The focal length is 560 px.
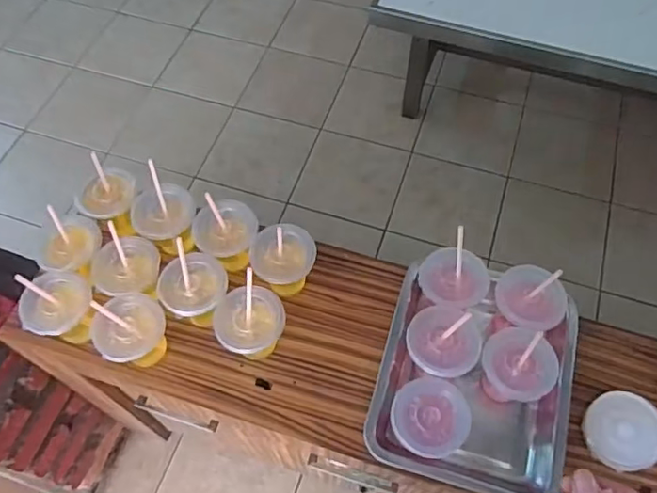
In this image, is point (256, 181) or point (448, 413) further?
point (256, 181)

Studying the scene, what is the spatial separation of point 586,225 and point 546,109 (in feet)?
1.42

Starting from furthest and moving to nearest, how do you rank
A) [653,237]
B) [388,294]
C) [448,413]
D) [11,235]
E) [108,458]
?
[11,235] → [653,237] → [108,458] → [388,294] → [448,413]

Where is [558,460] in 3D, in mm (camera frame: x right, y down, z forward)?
(284, 264, 689)

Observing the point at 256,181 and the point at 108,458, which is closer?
the point at 108,458

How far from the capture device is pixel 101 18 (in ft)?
6.67

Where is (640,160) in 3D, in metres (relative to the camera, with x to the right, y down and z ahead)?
(0.920, -0.253, 1.645)

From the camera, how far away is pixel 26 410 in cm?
93.7

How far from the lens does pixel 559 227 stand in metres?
1.56

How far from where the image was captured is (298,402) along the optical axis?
30.46 inches

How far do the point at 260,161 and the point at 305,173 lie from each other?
14.8 centimetres

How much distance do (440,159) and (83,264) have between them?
116.8cm

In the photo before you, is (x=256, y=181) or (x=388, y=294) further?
(x=256, y=181)

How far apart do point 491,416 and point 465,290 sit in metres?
0.18

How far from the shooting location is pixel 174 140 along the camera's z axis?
5.791ft

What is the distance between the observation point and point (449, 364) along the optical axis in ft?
2.29

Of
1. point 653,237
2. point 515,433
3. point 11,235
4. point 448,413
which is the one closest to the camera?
point 448,413

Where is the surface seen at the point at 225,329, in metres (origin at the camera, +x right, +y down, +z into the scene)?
(-0.132, 0.108, 0.727)

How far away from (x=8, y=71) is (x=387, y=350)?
1845 millimetres

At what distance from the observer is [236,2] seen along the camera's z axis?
2.04 metres

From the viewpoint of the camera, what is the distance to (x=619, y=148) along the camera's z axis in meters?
1.69

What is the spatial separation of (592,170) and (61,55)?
1.78m

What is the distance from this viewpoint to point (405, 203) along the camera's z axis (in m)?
1.62
